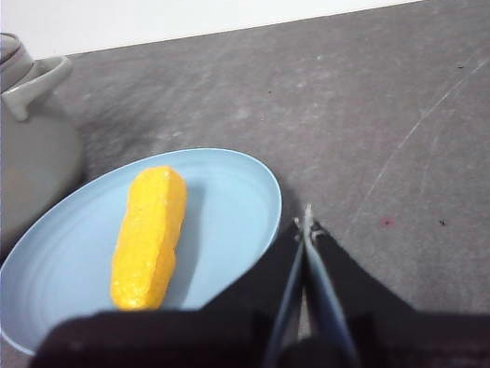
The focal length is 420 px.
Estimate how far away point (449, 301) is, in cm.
23.5
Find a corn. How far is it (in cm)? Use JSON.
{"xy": [147, 238], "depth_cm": 27.1}
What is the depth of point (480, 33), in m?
0.54
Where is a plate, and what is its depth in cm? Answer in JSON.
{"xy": [233, 197], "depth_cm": 34.5}
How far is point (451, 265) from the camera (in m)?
0.26
